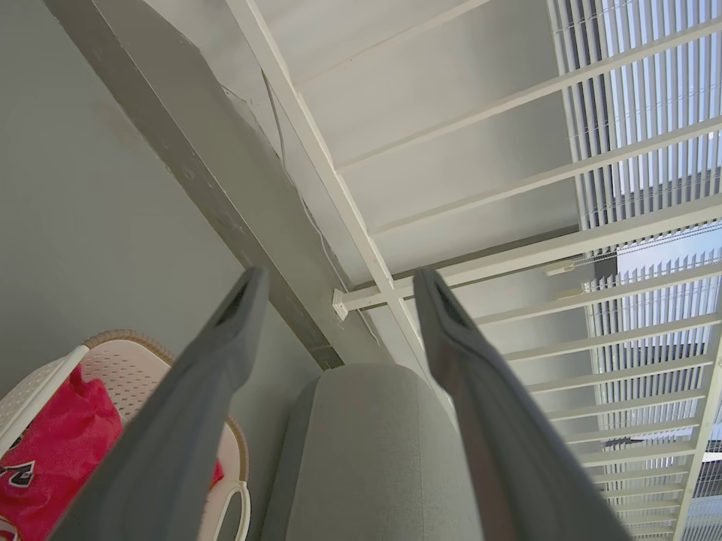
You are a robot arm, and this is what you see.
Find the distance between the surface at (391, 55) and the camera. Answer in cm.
87.6 cm
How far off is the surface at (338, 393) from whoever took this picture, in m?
0.743 m
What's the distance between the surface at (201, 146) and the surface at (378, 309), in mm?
841 mm
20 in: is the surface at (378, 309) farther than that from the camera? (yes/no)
yes
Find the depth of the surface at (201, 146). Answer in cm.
66.9 cm
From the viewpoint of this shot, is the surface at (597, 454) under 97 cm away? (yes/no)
no
